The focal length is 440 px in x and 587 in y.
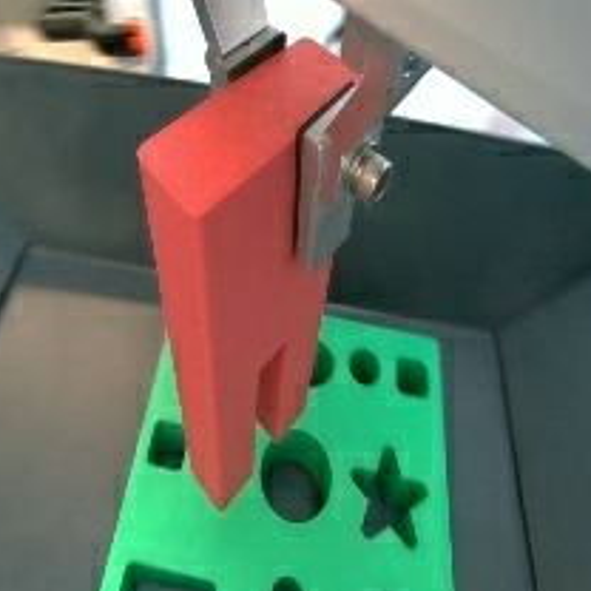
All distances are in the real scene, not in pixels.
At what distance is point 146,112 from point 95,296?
15.1 cm

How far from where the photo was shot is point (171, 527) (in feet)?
0.982

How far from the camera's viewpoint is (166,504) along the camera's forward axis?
0.306m

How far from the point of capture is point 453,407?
42.2cm

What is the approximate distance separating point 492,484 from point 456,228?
0.561 ft

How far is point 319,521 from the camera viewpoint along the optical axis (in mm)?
313

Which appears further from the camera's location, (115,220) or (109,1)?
(115,220)

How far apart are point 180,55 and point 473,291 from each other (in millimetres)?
341

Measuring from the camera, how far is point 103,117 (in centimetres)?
38.1

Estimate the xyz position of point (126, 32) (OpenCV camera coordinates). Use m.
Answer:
(-0.152, -0.177, 0.385)

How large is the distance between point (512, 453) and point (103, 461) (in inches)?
14.09

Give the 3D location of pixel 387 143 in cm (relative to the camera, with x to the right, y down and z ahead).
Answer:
(7.7, -9.7, 38.0)

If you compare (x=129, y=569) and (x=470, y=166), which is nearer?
(x=129, y=569)

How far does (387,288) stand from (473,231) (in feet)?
0.289

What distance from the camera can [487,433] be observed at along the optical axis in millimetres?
415

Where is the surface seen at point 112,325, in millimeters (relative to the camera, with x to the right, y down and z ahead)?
(-178, 22, 419)

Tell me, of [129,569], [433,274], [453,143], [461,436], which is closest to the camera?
[129,569]

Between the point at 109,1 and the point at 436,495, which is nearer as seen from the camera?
the point at 436,495

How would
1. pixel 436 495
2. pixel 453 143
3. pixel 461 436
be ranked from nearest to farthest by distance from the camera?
pixel 436 495 → pixel 453 143 → pixel 461 436

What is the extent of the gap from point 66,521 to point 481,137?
0.406m

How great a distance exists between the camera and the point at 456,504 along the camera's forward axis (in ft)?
1.253

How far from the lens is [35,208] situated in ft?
1.415

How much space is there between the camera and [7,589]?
312 mm
